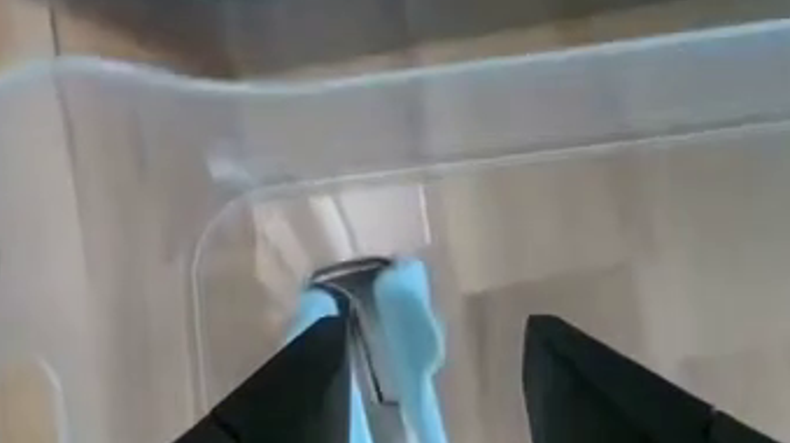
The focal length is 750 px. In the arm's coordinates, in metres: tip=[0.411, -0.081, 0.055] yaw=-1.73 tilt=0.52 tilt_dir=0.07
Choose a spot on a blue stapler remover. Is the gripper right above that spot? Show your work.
Blue stapler remover: pixel (369, 292)
Where the gripper would land: (457, 336)
Gap right in the picture ≈ -0.016 m
Gap up in the picture ≈ 0.009 m
Picture right, in the arm's axes = (cos(yaw), sin(yaw)) = (cos(-1.73), sin(-1.73)) = (-0.159, -0.987)
Picture up, in the arm's axes = (-sin(yaw), cos(yaw)) = (0.987, -0.159)
Move = gap right × picture right + gap up × picture up = -0.016 × (-0.159, -0.987) + 0.009 × (0.987, -0.159) = (0.011, 0.014) m
New position = tip + move = (0.411, -0.081) + (0.011, 0.014) = (0.422, -0.067) m
Length of the move = √(0.011² + 0.014²) = 0.018 m
Lined up (within 0.02 m)? 0.018 < 0.02, so yes
